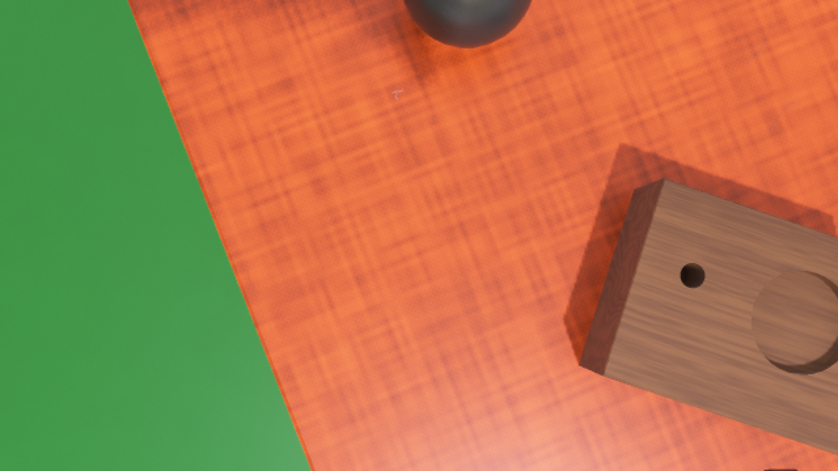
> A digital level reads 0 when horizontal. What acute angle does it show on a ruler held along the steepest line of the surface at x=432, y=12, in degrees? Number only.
64
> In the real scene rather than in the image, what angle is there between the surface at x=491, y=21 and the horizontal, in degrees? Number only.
62
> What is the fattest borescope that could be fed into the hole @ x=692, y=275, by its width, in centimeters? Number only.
1.0
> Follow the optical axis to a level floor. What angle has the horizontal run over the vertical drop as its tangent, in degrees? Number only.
4
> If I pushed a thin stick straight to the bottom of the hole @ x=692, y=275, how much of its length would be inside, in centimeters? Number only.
2.0
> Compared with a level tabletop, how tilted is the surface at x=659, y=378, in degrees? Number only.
0
